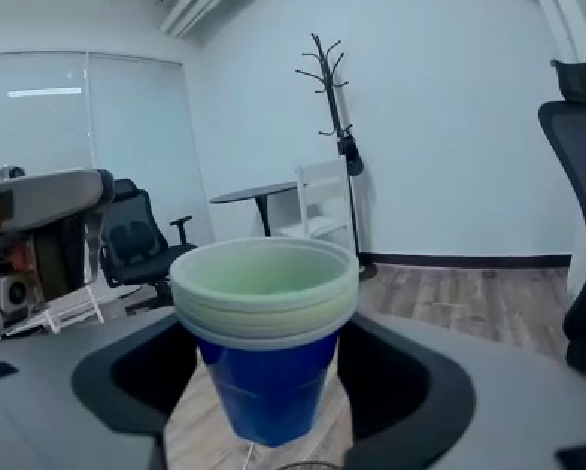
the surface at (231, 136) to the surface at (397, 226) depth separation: 1.8 feet
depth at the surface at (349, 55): 4.2 feet
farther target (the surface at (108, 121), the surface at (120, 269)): The surface at (108, 121)
